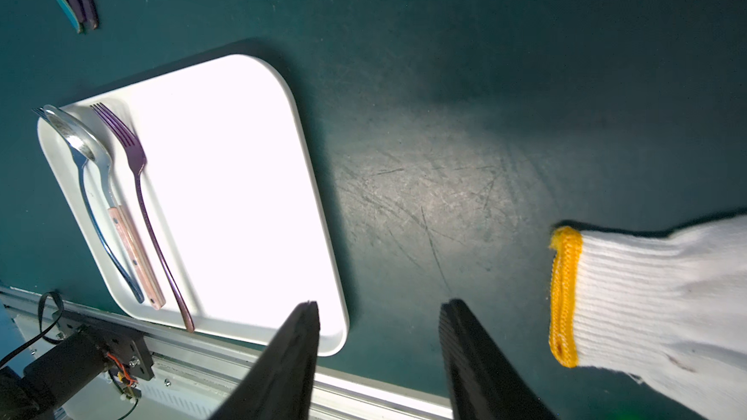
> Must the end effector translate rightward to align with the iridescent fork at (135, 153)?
No.
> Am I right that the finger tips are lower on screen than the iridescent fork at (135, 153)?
Yes.
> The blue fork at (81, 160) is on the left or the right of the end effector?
Left.
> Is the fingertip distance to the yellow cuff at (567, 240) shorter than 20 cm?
Yes.
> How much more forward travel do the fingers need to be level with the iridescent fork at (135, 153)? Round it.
6 in.
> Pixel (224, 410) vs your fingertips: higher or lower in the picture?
Lower.
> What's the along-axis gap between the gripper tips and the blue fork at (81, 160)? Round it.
8 in.
